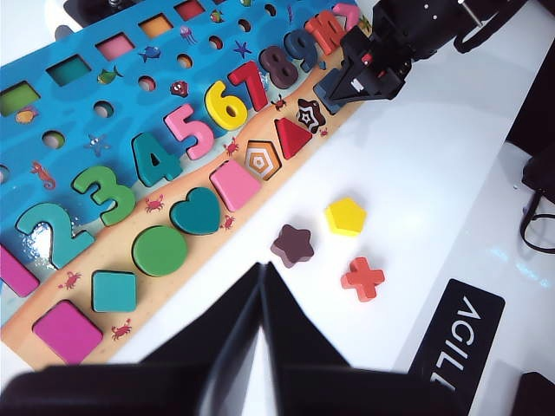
Input: How far back from the lens is the point at (x=355, y=141)?
Output: 40.0 centimeters
Input: Between the point at (x=477, y=286) and the point at (x=434, y=316), how far is it?
Output: 6.7 centimeters
Input: Does the camera see the point at (x=264, y=25) at a greater distance than the point at (x=66, y=198)? (Y/N)
Output: Y
Input: In this photo, does the point at (x=434, y=316) lie less than 30 centimeters from the point the shot was taken from? (Y/N)
Output: N
Input: Relative to the camera, is the point at (x=412, y=90) nearer than the point at (x=489, y=71)? (Y/N)
Output: Y
Input: Estimate the real-world distance between the point at (x=355, y=141) and the point at (x=489, y=71).
Output: 27.9 centimeters
